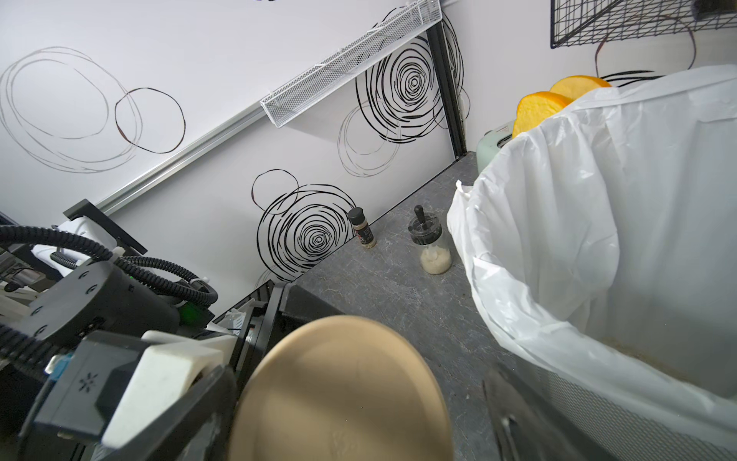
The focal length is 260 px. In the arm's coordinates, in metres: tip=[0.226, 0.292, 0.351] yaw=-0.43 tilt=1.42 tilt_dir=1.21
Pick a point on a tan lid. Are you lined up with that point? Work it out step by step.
Tan lid: pixel (342, 394)
Where the gripper would land if lowered vertically: (362, 376)
Offset right in the image: about -0.008 m
Offset up in the image: about -0.004 m
Image right, in the arm's axes = (cos(yaw), sin(yaw)) = (cos(-0.43), sin(-0.43)) = (0.909, -0.417)
Image up, in the arm's axes = (-sin(yaw), cos(yaw)) = (0.417, 0.909)
Move = offset right * image right + offset up * image up = -0.008 * (0.909, -0.417) + (-0.004) * (0.417, 0.909) = (-0.009, 0.000) m
Target = tip + move = (0.226, 0.292) + (-0.009, 0.000) = (0.217, 0.292) m
Length of the move = sqrt((-0.009)^2 + 0.000^2) = 0.009 m
Lined up (within 0.02 m)? 0.009 < 0.02, so yes
